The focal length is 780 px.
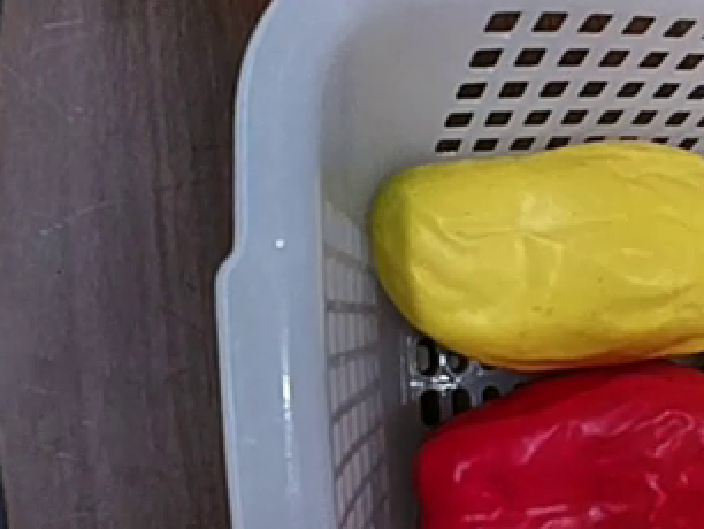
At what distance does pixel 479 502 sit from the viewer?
17.5 centimetres

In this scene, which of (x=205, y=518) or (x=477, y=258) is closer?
(x=477, y=258)

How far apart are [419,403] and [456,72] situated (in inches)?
4.11

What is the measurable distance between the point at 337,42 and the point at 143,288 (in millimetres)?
119

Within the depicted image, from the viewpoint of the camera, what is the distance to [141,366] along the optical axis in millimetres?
226

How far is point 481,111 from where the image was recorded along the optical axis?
0.19 m

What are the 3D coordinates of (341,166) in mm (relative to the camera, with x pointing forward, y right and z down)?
(160, -2, -20)

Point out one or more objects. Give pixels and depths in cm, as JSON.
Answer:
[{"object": "food", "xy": [585, 488], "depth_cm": 17.0}]

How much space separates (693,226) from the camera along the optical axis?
0.595 ft

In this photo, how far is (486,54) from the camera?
0.16 m

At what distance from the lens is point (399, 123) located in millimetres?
181

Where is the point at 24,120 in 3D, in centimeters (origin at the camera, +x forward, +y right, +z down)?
(22.7, -10.3, -4.5)

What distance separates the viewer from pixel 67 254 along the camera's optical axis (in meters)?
0.23

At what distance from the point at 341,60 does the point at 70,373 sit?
137 millimetres

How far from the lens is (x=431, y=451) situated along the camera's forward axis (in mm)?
186

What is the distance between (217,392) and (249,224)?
11.2 centimetres

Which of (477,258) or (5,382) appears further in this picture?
(5,382)
